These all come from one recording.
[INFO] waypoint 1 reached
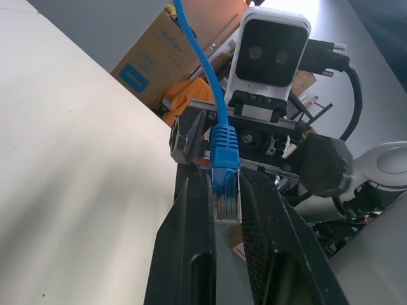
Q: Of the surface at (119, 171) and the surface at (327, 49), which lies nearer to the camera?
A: The surface at (327, 49).
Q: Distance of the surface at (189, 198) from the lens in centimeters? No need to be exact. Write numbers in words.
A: Eight centimetres.
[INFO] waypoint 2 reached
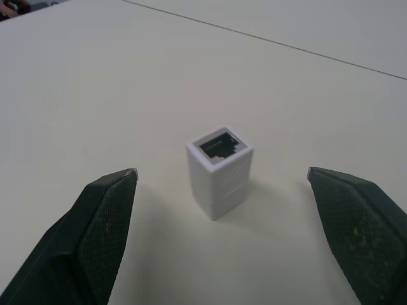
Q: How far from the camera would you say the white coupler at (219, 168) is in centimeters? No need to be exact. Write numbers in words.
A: Eight centimetres.
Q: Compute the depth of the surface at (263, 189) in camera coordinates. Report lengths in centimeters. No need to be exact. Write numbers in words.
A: Eleven centimetres.
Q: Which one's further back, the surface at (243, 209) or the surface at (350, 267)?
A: The surface at (243, 209).
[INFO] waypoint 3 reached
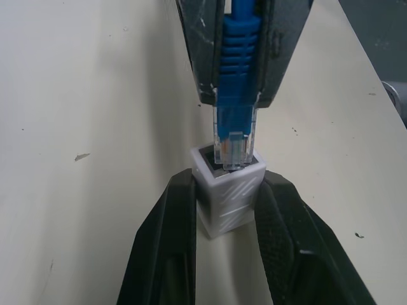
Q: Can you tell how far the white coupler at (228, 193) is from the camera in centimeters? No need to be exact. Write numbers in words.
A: Eight centimetres.
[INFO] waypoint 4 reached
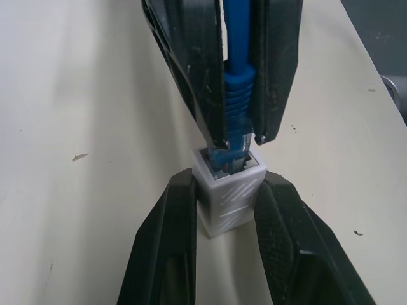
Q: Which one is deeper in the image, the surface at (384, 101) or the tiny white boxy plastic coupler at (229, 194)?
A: The surface at (384, 101).
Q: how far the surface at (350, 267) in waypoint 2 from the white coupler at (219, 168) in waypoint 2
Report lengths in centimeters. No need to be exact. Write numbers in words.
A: Five centimetres.
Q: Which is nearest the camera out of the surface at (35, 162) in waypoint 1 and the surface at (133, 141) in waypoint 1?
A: The surface at (35, 162) in waypoint 1.
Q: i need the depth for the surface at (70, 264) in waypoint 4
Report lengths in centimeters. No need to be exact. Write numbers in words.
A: Nine centimetres.
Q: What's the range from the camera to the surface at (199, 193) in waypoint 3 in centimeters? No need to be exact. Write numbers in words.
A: Nine centimetres.
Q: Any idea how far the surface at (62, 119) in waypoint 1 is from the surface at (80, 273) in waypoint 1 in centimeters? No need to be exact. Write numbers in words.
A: Twenty centimetres.
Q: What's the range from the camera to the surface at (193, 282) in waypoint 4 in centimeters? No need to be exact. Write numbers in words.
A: Seven centimetres.
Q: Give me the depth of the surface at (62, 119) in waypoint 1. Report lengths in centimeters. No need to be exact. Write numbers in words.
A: Thirty-two centimetres.
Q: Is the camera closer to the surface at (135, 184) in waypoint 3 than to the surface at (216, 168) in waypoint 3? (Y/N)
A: N.
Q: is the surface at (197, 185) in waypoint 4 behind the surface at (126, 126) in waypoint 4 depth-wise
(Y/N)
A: N.
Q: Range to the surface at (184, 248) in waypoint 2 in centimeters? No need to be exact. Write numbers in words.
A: Ten centimetres.
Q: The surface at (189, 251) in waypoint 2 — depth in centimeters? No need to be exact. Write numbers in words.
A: Ten centimetres.
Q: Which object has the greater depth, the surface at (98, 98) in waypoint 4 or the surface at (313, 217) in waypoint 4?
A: The surface at (98, 98) in waypoint 4.
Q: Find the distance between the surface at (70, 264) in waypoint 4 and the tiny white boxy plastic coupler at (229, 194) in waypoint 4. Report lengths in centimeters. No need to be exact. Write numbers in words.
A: Seven centimetres.
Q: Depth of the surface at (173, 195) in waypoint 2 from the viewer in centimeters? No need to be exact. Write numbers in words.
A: Eleven centimetres.
